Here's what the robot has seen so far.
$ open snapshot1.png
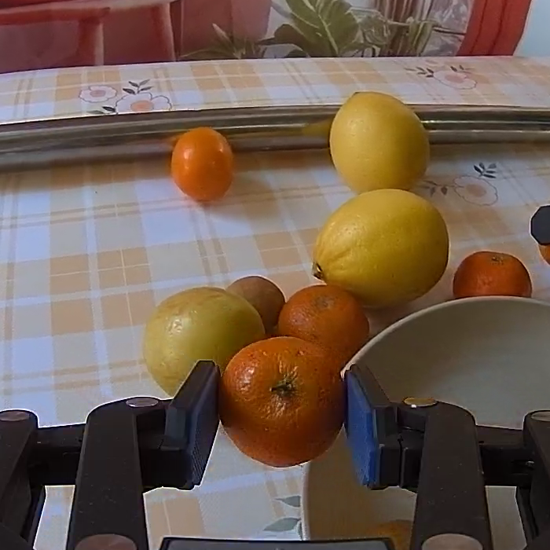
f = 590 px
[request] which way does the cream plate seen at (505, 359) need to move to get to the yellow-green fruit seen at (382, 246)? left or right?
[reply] Left.
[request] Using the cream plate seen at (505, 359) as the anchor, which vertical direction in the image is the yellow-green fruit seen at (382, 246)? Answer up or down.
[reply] Up.
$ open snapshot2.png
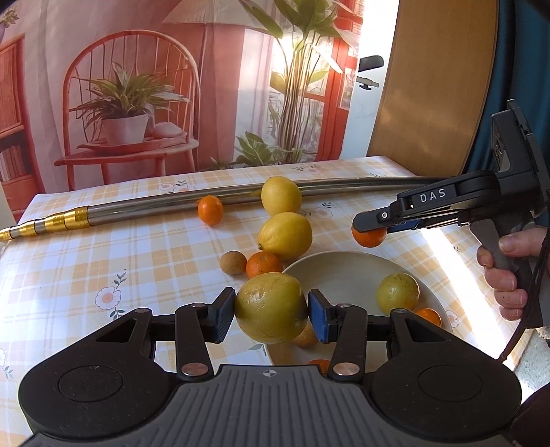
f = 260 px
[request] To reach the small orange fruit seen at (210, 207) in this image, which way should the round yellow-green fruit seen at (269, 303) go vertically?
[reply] Up.
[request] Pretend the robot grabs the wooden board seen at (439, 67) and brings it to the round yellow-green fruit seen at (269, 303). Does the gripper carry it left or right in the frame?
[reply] Left.
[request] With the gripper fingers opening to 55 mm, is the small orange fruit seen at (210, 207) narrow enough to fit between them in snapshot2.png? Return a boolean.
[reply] True
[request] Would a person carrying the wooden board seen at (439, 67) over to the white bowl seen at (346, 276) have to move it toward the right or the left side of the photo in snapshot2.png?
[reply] Left.
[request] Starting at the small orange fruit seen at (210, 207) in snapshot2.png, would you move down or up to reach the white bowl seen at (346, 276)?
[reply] Down.
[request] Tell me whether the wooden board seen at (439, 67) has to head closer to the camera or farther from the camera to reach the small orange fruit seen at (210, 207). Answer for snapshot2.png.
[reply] Closer.
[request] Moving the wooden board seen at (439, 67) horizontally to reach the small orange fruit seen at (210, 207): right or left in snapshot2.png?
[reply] Left.
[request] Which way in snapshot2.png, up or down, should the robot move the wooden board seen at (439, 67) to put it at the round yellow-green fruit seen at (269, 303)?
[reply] Down.
